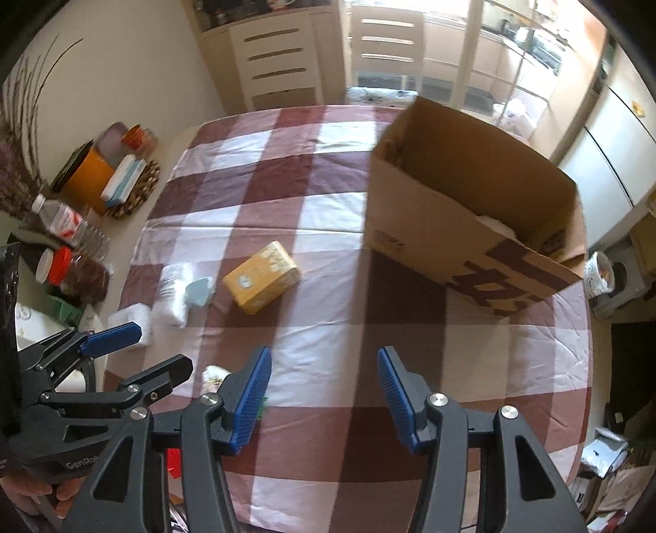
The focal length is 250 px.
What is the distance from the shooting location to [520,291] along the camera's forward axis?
0.199 meters

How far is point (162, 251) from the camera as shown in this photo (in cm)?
31.6

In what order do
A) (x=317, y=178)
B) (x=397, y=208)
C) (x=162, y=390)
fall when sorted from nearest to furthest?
(x=162, y=390), (x=397, y=208), (x=317, y=178)

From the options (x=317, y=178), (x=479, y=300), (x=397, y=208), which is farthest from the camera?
(x=317, y=178)

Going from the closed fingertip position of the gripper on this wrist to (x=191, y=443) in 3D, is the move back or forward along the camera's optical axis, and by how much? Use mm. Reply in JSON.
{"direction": "back", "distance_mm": 76}

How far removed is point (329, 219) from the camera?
342 millimetres

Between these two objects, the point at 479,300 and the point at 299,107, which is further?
the point at 299,107

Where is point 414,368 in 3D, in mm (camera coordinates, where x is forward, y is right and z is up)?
(280, 108, -104)

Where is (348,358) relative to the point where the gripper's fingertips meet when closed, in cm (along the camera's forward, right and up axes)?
(15.6, 2.6, -5.1)

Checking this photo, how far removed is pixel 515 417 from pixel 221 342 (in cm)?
29.8

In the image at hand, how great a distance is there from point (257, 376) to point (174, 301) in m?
0.257

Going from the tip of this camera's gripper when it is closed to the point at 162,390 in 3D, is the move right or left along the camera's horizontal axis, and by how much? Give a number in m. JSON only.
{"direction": "left", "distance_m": 0.091}

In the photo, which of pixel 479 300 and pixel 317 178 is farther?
pixel 317 178

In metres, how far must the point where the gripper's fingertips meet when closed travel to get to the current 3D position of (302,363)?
0.165

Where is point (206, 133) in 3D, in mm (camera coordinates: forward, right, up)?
(401, -246, 309)

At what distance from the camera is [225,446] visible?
0.199ft

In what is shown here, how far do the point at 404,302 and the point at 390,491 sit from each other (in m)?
0.256

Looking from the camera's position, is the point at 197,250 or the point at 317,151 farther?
the point at 317,151

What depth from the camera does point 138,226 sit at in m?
0.329

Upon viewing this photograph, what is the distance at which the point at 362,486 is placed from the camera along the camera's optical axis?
233 mm

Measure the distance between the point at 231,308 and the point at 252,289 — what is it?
0.176 ft

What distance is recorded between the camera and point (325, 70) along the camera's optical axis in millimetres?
812

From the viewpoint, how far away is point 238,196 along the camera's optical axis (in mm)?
349

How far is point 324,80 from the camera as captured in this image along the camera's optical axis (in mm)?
862

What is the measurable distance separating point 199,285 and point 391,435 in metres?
0.307

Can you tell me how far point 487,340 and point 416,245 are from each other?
0.159 m

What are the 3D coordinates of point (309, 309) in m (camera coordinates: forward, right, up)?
(0.302, -0.020, -0.031)
